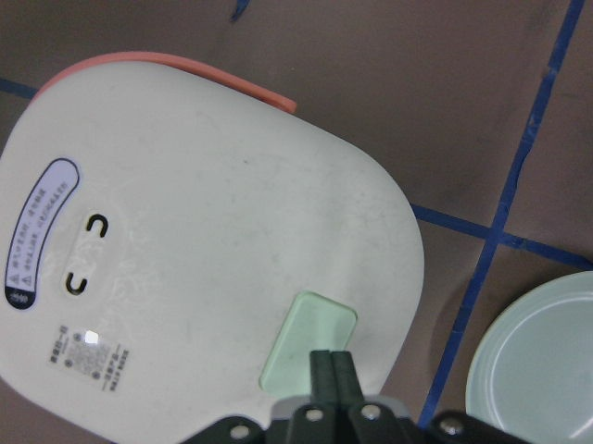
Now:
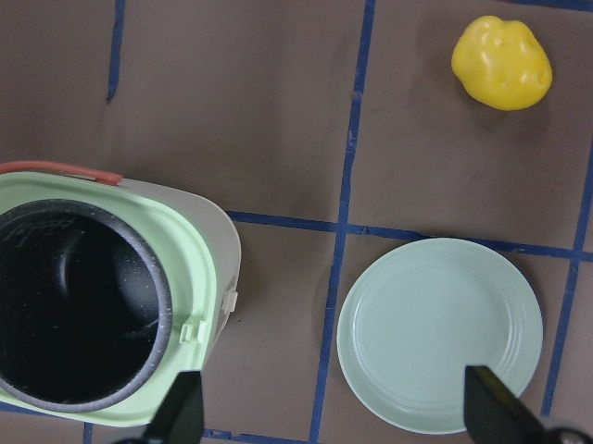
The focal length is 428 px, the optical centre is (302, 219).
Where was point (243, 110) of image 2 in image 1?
[402, 64]
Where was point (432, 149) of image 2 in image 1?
out of view
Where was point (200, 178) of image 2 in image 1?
hidden
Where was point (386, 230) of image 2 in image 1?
[550, 249]
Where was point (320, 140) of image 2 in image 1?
[492, 119]
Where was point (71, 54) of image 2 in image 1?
out of view
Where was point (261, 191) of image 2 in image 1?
[403, 170]
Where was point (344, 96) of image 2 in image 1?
[534, 70]
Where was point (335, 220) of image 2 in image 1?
[489, 224]
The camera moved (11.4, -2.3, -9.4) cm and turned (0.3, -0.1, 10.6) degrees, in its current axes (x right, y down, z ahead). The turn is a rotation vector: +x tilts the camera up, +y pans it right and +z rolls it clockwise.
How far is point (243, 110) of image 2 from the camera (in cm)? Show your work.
Match in image 1: (402, 64)
Lens distortion: small
Corrected for the turn = (402, 64) rotated by (-0.3, 0.1, -10.6) degrees = (373, 51)
Shift in x = 373 - 243 = 130 px
Pixels from centre = 373 - 302 = 71 px
Depth = (focal length * move right - pixels from centre * move ahead) / shift = (428 * 11.4 - 71 * (-9.4)) / 130 = (4879.2 - (-667.4)) / 130 = 5546.6 / 130 = 42.7 cm
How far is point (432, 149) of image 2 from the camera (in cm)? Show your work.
Match in image 1: out of view, so can't triangulate
Depth: about 42.6 cm
